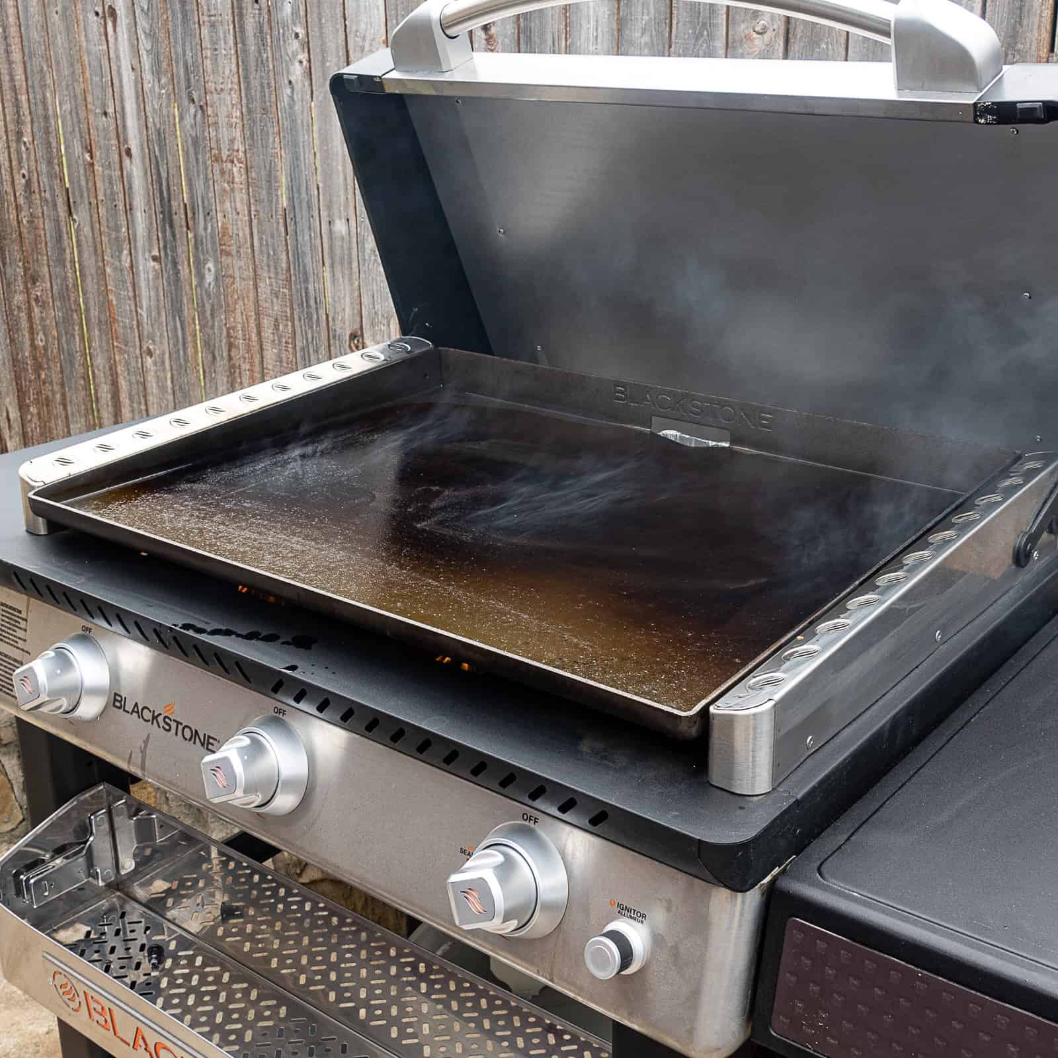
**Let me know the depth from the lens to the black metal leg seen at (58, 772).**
168.6 cm

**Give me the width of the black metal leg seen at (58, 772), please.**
8.3 cm

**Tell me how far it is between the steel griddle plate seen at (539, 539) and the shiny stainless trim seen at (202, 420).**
38.0 cm

